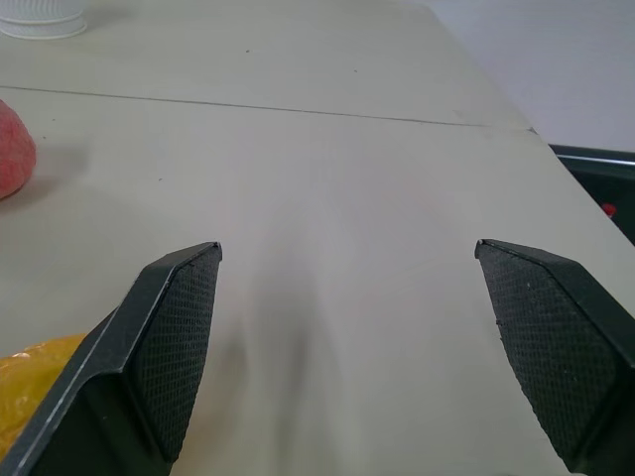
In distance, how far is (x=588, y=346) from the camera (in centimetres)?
6.2

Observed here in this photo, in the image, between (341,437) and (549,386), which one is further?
(341,437)

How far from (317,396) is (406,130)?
0.217 metres

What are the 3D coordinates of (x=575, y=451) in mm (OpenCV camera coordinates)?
(45, 36, 66)

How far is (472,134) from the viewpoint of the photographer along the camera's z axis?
29.9 centimetres

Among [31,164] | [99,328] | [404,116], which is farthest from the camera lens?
[404,116]

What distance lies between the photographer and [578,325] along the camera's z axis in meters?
0.064

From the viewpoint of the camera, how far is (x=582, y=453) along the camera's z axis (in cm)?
6.4

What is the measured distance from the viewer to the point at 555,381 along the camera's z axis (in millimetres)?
71

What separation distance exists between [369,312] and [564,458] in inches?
3.67

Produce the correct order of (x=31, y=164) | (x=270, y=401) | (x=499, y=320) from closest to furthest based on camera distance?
(x=499, y=320), (x=270, y=401), (x=31, y=164)

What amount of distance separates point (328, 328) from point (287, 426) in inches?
1.58

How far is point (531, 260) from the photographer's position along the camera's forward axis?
0.258 feet

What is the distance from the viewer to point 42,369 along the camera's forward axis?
0.349 ft

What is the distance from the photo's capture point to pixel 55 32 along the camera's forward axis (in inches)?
12.81

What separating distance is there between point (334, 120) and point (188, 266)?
23.1cm

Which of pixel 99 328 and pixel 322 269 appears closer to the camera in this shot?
pixel 99 328

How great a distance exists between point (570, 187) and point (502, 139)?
6.4 centimetres

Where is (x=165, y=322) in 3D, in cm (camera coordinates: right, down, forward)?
(-2.5, 1.5, 6.7)

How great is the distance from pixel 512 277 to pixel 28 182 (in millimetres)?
215

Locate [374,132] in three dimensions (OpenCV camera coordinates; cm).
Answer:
(4.5, -7.6, 28.1)

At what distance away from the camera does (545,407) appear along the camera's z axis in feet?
0.241
